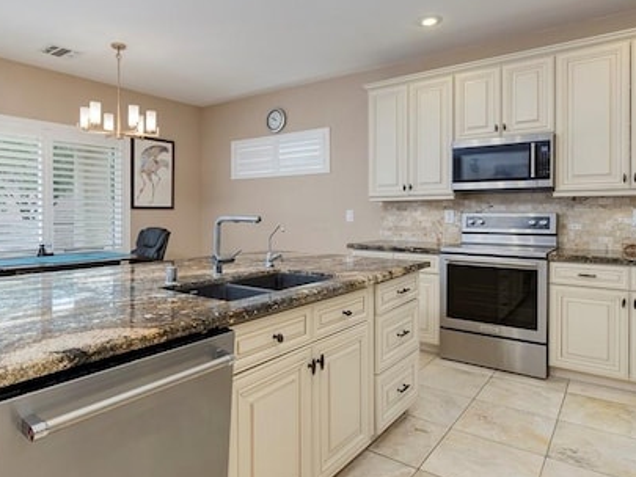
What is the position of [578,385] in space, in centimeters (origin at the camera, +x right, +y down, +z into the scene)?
(182, 103, 315)

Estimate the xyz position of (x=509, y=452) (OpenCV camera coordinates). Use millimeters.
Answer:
(963, 1082, 2256)

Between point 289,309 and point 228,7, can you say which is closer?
point 289,309

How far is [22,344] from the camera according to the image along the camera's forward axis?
1.01m

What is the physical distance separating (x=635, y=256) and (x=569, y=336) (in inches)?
26.8

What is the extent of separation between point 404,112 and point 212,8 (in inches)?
72.0

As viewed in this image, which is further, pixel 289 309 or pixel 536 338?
pixel 536 338

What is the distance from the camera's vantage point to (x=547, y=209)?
364 cm

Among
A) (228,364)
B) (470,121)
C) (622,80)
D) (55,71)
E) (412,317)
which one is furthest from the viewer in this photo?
(55,71)

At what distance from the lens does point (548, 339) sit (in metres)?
3.19

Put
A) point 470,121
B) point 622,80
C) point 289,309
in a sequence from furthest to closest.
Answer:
point 470,121 → point 622,80 → point 289,309

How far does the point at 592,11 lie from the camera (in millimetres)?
3319

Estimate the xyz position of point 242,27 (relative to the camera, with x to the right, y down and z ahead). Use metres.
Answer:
(-0.60, -1.68, 3.52)

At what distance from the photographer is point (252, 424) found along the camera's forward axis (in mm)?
1479

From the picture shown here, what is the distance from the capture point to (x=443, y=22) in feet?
11.5

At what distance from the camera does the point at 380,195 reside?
421 centimetres

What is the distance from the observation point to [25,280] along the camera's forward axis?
1.89m

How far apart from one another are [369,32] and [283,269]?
2345 millimetres

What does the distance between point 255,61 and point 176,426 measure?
12.6ft

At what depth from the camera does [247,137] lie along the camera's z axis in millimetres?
5605

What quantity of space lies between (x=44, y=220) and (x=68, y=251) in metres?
0.41

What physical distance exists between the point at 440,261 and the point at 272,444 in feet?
7.90

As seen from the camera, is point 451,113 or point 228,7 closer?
point 228,7
